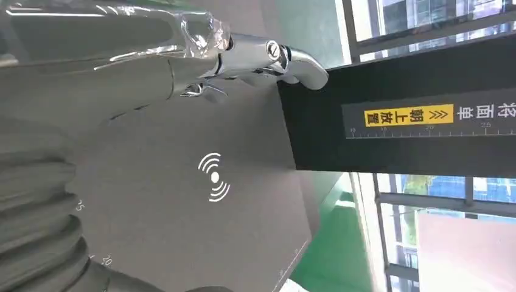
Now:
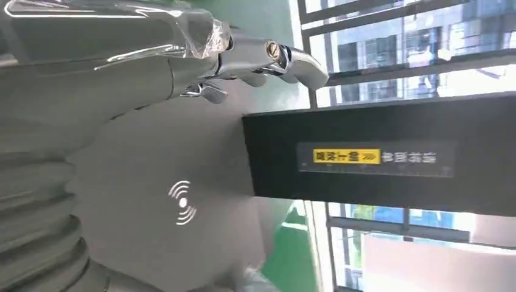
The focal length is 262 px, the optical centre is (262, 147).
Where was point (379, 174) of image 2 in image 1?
[453, 136]
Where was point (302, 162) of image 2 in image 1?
[350, 128]
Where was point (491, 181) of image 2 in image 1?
out of view
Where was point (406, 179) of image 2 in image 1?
[492, 141]
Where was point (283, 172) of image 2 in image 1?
[327, 141]
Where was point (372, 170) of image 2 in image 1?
[443, 132]
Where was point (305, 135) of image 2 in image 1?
[352, 95]
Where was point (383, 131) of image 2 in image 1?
[459, 79]
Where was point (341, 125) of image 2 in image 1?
[400, 77]
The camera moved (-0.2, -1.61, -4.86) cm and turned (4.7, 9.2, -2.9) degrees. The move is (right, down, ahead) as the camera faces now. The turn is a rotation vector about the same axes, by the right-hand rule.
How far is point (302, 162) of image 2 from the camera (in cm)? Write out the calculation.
Same point in image 1: (350, 128)
Lens distortion: small
Corrected for the turn = (350, 128) rotated by (-4.7, -9.2, 2.9) degrees = (305, 153)
Shift in y = 153 - 162 = -9 px, too small to triangulate
Depth by eye ~ 41.1 cm
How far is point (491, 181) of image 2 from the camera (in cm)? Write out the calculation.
Same point in image 1: out of view, so can't triangulate
Depth by eye ~ 30.3 cm
